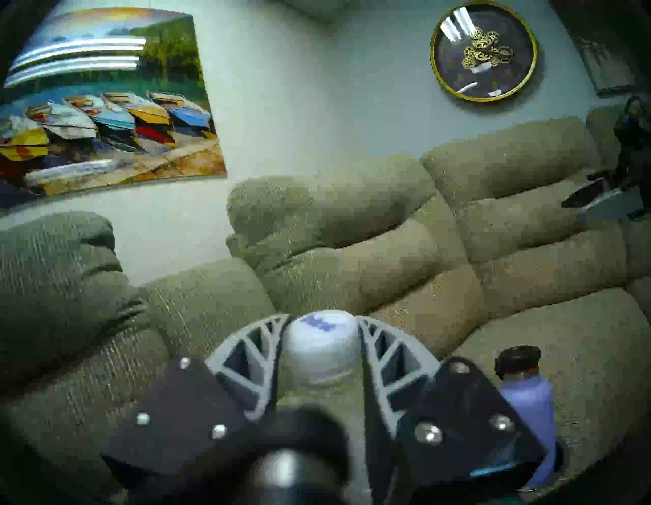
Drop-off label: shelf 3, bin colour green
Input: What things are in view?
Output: A gripper holding something with a white top, a purple bottle with a dark cap, a sofa, a painting of boats and a round wall clock with gears.
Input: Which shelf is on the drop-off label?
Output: Shelf 3
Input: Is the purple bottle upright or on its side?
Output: The purple bottle is upright.
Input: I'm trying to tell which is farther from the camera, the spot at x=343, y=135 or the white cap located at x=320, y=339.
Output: the spot at x=343, y=135
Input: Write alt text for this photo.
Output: A robotic gripper holds a white-capped item in front of a green-brown sofa, with art on the wall behind.
